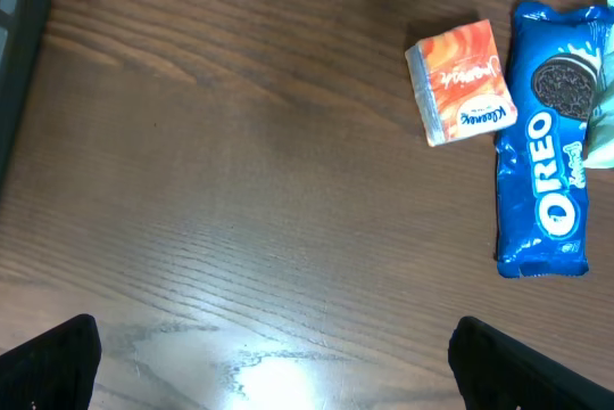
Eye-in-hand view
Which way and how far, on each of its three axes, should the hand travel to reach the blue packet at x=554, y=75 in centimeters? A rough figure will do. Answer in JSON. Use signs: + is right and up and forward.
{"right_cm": 19, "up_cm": 4, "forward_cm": 19}

